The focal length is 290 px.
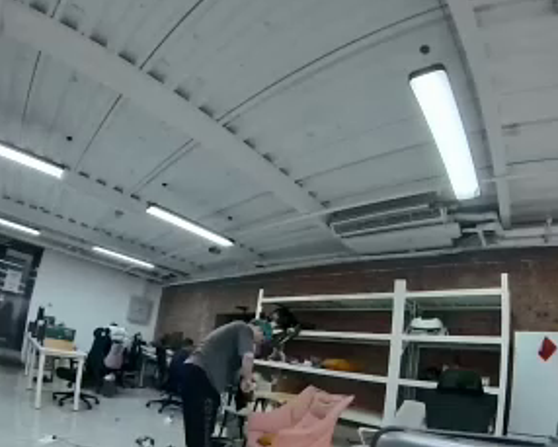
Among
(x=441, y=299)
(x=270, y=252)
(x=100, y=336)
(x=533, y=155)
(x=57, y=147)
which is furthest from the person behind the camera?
(x=270, y=252)

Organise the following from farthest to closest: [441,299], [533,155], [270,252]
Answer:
[270,252] → [441,299] → [533,155]

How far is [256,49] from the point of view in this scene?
6.475 ft

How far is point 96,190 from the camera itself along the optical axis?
376.3 centimetres

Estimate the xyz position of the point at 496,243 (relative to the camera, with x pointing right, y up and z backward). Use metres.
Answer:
(2.370, -0.084, -2.805)

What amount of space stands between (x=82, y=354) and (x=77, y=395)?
55.5 cm

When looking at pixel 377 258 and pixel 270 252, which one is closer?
pixel 377 258

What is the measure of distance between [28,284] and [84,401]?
328.4 cm

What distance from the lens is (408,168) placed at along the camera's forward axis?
2729mm

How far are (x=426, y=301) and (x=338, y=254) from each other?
5.460 feet

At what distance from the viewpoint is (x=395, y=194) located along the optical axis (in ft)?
9.671

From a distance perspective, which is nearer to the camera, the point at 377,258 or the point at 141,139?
the point at 141,139

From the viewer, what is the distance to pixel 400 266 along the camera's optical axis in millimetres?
3610

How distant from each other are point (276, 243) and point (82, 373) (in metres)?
3.691

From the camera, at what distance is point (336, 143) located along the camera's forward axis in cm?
264.8

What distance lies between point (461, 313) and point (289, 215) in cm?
241.8

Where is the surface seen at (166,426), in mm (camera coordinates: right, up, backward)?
(-1510, -2478, -3037)

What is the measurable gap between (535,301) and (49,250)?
26.940 ft

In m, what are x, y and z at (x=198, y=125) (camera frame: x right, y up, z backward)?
(-0.665, 0.825, -2.510)

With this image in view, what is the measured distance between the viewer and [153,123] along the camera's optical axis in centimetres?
274.7

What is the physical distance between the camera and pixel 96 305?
569.6 centimetres

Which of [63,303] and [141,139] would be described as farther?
[63,303]

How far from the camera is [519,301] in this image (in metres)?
2.497
